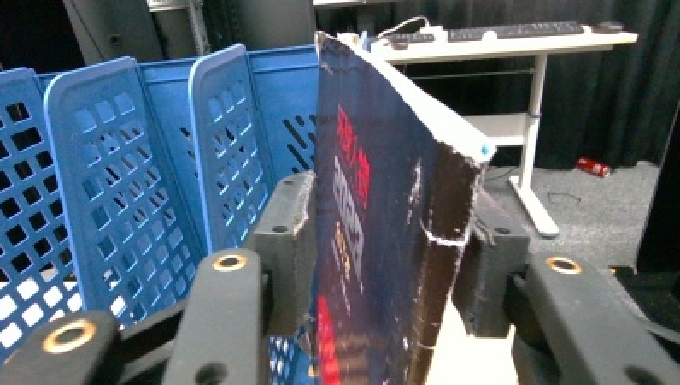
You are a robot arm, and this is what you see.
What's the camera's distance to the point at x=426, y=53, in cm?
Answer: Approx. 121cm
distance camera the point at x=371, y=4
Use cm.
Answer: Approx. 160cm
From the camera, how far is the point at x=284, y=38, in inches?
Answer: Approx. 64in
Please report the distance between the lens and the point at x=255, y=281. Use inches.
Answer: Approx. 3in
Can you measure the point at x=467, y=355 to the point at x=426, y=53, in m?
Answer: Approx. 1.07m
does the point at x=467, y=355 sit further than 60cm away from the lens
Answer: Nope
